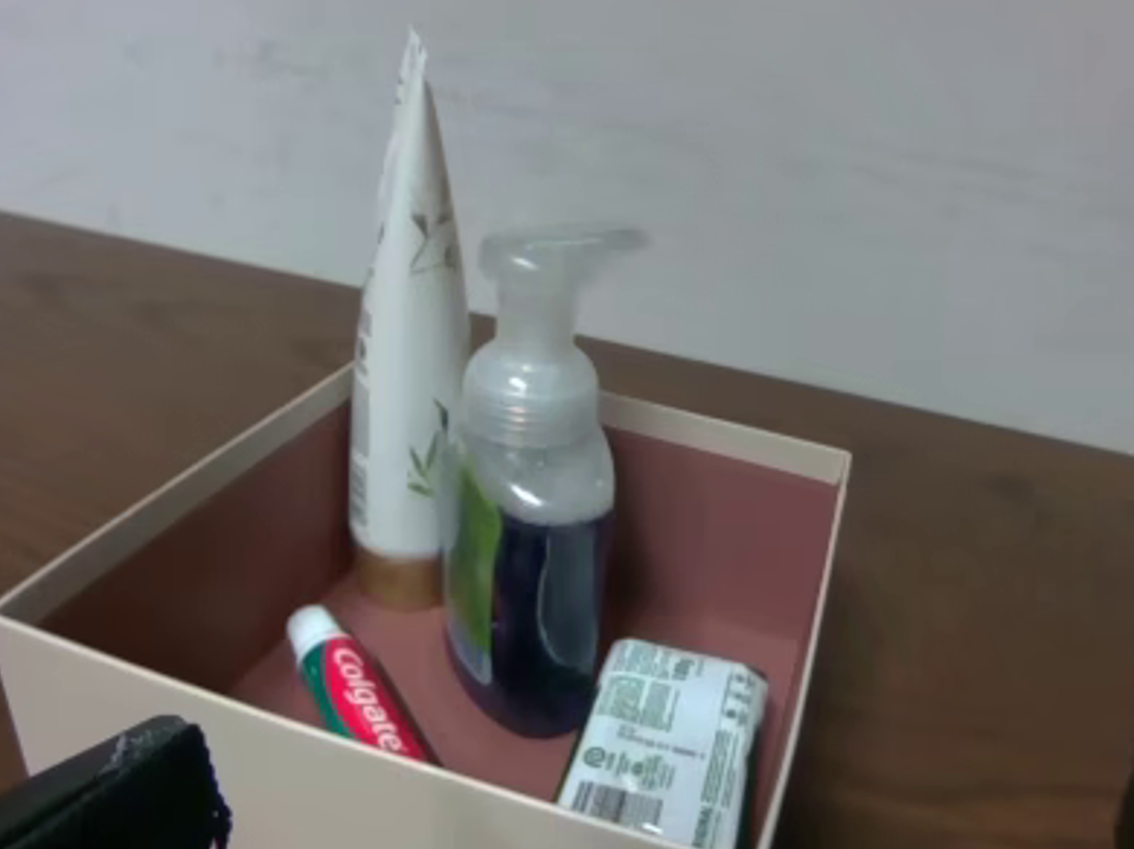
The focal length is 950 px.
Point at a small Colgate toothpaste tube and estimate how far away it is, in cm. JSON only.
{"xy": [362, 705], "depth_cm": 28.9}
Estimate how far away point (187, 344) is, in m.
0.55
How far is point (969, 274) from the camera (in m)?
0.55
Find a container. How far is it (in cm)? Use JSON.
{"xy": [402, 844], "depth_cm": 19.8}
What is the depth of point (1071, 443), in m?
0.59
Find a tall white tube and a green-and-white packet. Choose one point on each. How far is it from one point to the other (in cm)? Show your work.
Tall white tube: pixel (402, 321), depth ~ 30.1 cm
Green-and-white packet: pixel (664, 731), depth ~ 28.8 cm
Difference in the image plane ~ 15.2 cm
Depth difference = 30.1 - 28.8 = 1.3 cm
Straight-line distance = sqrt(difference in the image plane**2 + depth difference**2) = sqrt(15.2**2 + 1.3**2) = 15.3 cm
